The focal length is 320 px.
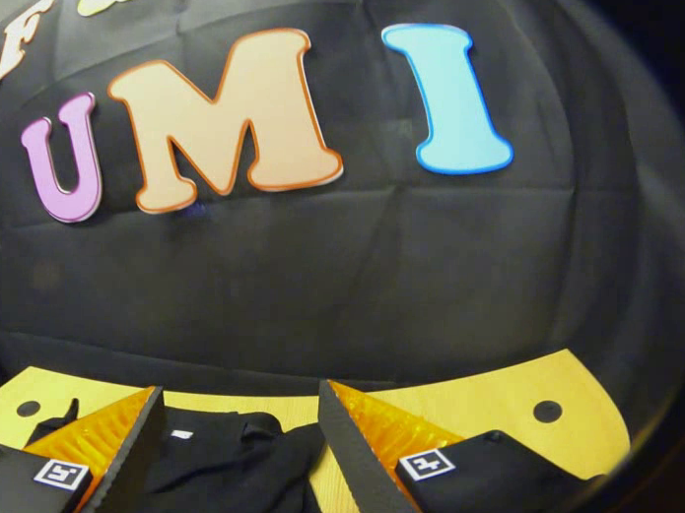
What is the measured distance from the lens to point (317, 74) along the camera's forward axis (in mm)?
435

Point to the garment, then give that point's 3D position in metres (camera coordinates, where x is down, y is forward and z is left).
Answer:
(209, 505), at (0.274, 0.205, 0.100)

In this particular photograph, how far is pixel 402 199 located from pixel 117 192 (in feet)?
1.613

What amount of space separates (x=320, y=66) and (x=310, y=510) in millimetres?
646

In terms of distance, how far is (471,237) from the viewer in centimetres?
48.1

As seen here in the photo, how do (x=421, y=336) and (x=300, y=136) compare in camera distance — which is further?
(x=421, y=336)

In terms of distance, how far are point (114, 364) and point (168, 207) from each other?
1.478 feet

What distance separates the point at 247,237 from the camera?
0.498 metres

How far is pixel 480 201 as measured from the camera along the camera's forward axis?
1.538 feet

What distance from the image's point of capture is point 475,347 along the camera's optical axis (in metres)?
0.515

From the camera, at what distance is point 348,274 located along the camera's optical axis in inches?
19.89

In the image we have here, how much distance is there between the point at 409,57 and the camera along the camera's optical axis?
42.2 centimetres

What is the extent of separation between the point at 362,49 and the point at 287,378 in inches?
25.62

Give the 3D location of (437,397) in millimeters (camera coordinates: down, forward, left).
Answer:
(217, 417, -153)

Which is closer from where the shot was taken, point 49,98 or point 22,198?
point 49,98

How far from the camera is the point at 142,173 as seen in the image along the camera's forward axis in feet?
1.527

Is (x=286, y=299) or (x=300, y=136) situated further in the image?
(x=286, y=299)

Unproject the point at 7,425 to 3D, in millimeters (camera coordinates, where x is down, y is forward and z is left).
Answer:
(313, 226, 496)
